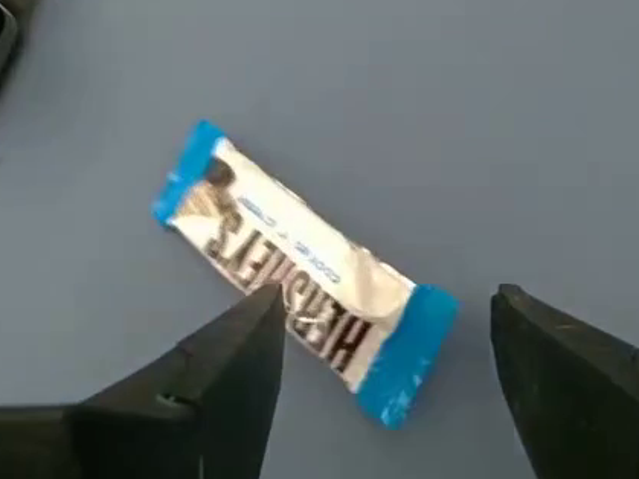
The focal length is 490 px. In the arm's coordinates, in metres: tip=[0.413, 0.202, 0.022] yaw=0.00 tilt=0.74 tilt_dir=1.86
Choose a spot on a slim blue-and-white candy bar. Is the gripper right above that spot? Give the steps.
Slim blue-and-white candy bar: at (298, 272)
Where the gripper would land: (395, 305)
Error right in the picture ~ -0.023 m
Error up in the picture ~ 0.008 m
Picture right, in the arm's axes = (cos(yaw), sin(yaw)) = (cos(0.00), sin(0.00)) = (1.000, 0.000)
Picture up, in the arm's axes = (-sin(yaw), cos(yaw)) = (0.000, 1.000)
Move = error right * picture right + error up * picture up = -0.023 * (1.000, 0.000) + 0.008 * (0.000, 1.000) = (-0.023, 0.008) m
Goal = tip + move = (0.413, 0.202) + (-0.023, 0.008) = (0.390, 0.210) m
Length of the move = sqrt((-0.023)**2 + 0.008**2) = 0.024 m
Lined up (within 0.02 m)? 0.024 >= 0.02, so no
